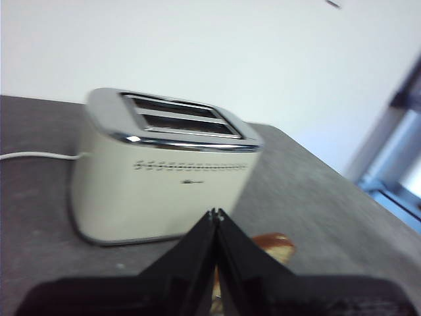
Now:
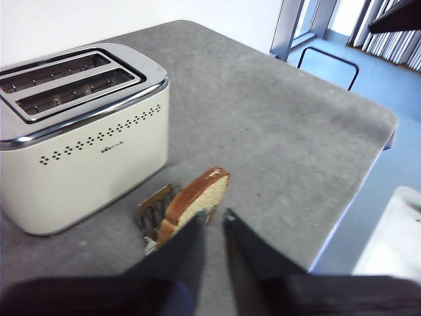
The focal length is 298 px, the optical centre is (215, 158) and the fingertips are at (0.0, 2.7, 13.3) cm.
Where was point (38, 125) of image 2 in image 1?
[149, 134]
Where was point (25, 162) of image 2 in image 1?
[123, 159]
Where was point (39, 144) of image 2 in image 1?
[142, 148]
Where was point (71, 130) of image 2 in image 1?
[171, 149]
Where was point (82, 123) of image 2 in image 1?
[182, 148]
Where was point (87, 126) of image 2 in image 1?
[184, 152]
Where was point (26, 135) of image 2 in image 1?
[138, 136]
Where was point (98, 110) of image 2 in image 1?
[198, 143]
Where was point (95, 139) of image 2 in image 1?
[184, 167]
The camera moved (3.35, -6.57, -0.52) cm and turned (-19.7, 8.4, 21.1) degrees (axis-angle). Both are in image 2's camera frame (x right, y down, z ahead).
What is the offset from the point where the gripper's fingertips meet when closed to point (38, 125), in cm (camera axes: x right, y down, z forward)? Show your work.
Same point in image 1: (149, 134)
Lens distortion: small
Without the rotation = (149, 134) rotated by (19.7, -8.4, -21.1) degrees = (69, 61)
Parallax in y = 61 - 125 = -64 px
Pixels from centre = 61 - 158 = -97 px
Depth = (focal length × move down - pixels from centre × move ahead) / parallax = (298 × (-6.57) - (-97) × (-0.52)) / (-64) = (-1957.86 - 50.44) / (-64) = -2008.3 / (-64) = 31.4 cm
Right of the camera ≈ -18.5 cm
Down from the camera ≈ -3.5 cm
From the fingertips = (right, down, depth) - fingertips = (-18.5, -3.5, 31.4) - (0.0, 2.7, 13.3) = (-18.5, -6.2, 18.1) cm
Between the fingers? no
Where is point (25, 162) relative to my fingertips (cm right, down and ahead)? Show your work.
Same point in image 1: (123, 159)
Lens distortion: small
Without the rotation = (123, 159) rotated by (19.7, -8.4, -21.1) degrees = (56, 98)
Parallax in y = 98 - 162 = -64 px
Pixels from centre = 98 - 158 = -60 px
Depth = (focal length × move down - pixels from centre × move ahead) / parallax = (298 × (-6.57) - (-60) × (-0.52)) / (-64) = (-1957.86 - 31.2) / (-64) = -1989.06 / (-64) = 31.1 cm
Right of the camera = (x - centre x) × depth / focal length = (25 - 215) × 31.1 / 298 = -19.8 cm
Down from the camera = (y - centre y) × depth / focal length = (162 - 158) × 31.1 / 298 = 0.4 cm
From the fingertips = (right, down, depth) - fingertips = (-19.8, 0.4, 31.1) - (0.0, 2.7, 13.3) = (-19.8, -2.3, 17.8) cm
Between the fingers? no
